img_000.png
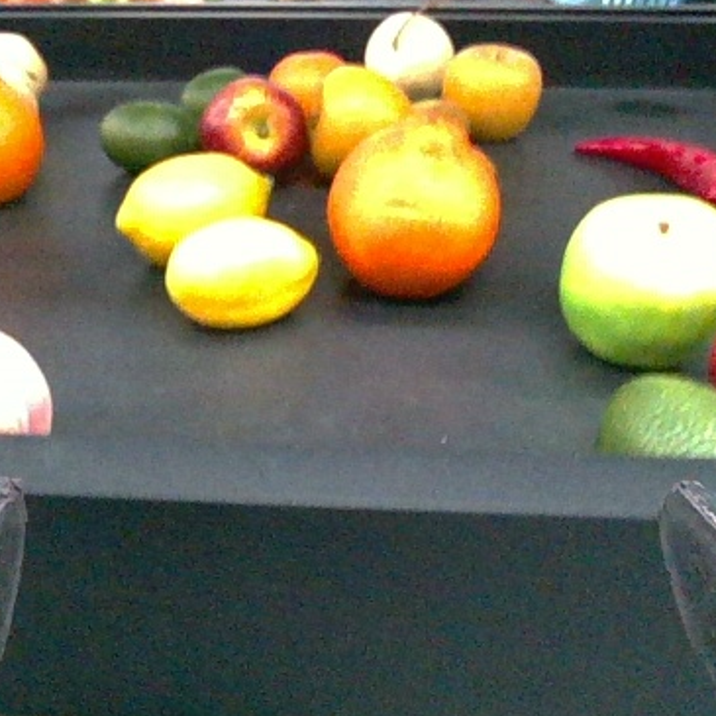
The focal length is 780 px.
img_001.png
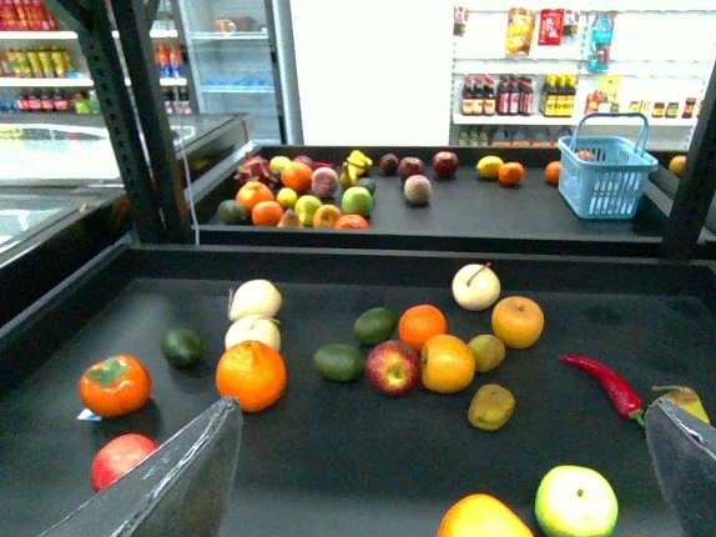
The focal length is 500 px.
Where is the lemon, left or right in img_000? left
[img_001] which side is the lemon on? right
